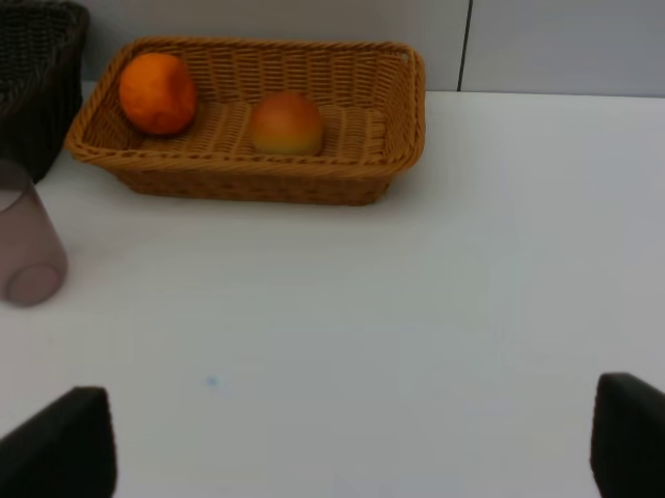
**Question:** I want to know how far the point at (101, 26) is from the camera.
[A] 263.7 centimeters
[B] 31.5 centimeters
[C] 129.8 centimeters
[D] 63.9 centimeters
**Answer:** D

**Question:** I want to know how far the point at (245, 295) is from the camera.
[A] 11.4 centimeters
[B] 48.1 centimeters
[C] 98.9 centimeters
[D] 23.4 centimeters
**Answer:** B

**Question:** I want to know how far the point at (312, 356) is from the camera.
[A] 44.0 centimeters
[B] 26.1 centimeters
**Answer:** A

**Question:** I want to know how far the point at (522, 374) is from the camera.
[A] 89.6 centimeters
[B] 42.4 centimeters
**Answer:** B

**Question:** I want to know how far the point at (483, 114) is from the camera.
[A] 63.1 centimeters
[B] 89.6 centimeters
**Answer:** A

**Question:** I want to know how far the point at (49, 344) is from the camera.
[A] 45.6 centimeters
[B] 24.5 centimeters
**Answer:** A

